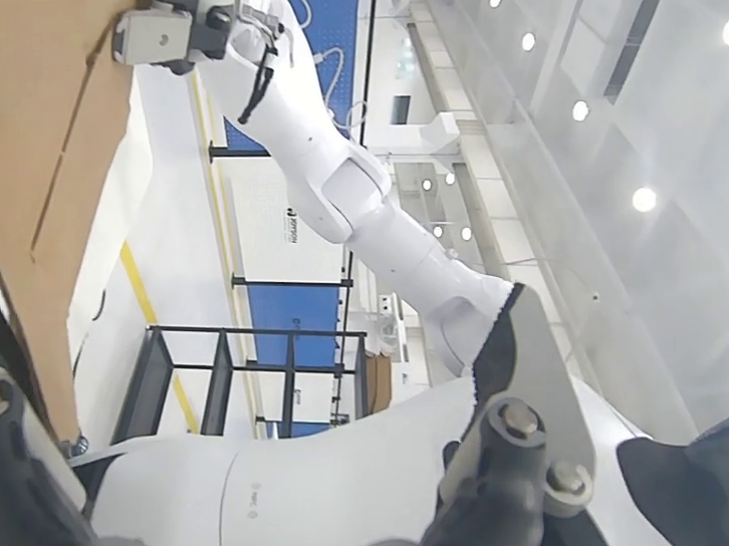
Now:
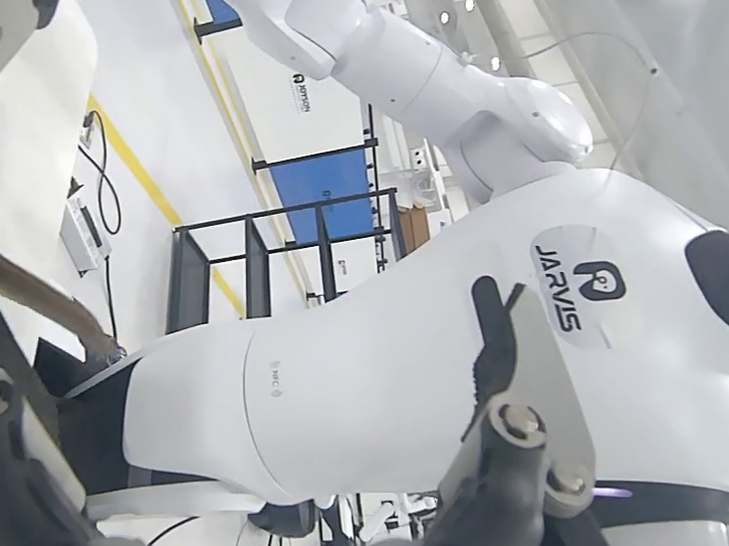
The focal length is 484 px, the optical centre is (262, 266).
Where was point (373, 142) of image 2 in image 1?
[348, 282]
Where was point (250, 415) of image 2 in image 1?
[223, 533]
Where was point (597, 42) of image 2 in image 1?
[560, 233]
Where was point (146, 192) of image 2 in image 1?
[131, 285]
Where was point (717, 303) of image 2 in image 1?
[639, 499]
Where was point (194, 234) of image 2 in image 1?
[165, 336]
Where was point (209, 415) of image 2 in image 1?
[182, 526]
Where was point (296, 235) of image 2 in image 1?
[259, 356]
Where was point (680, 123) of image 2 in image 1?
[628, 319]
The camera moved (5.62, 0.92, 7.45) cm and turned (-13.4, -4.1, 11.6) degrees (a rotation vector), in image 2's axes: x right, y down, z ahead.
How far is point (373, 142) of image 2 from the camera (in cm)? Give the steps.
In image 1: (348, 282)
Lens distortion: small
With the camera's turn undone = (348, 282) rotated by (13.4, 4.1, -11.6) degrees = (377, 145)
Parallax in x = 377 − 373 = 4 px, too small to triangulate
Depth by eye ≈ 381.1 cm
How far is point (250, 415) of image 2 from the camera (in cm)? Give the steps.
In image 1: (223, 533)
Lens distortion: small
With the camera's turn undone = (223, 533) rotated by (13.4, 4.1, -11.6) degrees = (298, 400)
Parallax in x = 298 − 250 = 48 px
Pixels from centre = 298 − 262 = 36 px
Depth = (focal length × move right − pixels from centre × move ahead) ÷ parallax = (484 × 5.62 − 36 × 7.45) ÷ 48 = (2720.08 − 268.2) ÷ 48 = 2451.88 ÷ 48 = 51.1 cm
